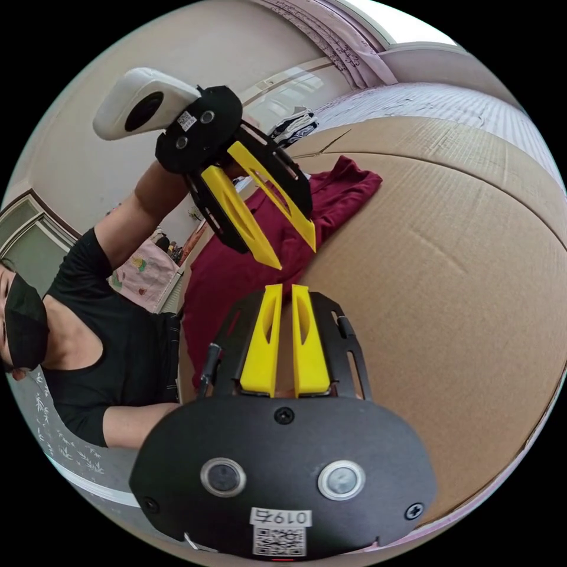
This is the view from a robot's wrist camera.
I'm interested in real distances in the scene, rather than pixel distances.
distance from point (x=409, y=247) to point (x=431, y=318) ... 26.0 centimeters
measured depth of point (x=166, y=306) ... 426.3 centimeters
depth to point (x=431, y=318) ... 34.5 centimeters
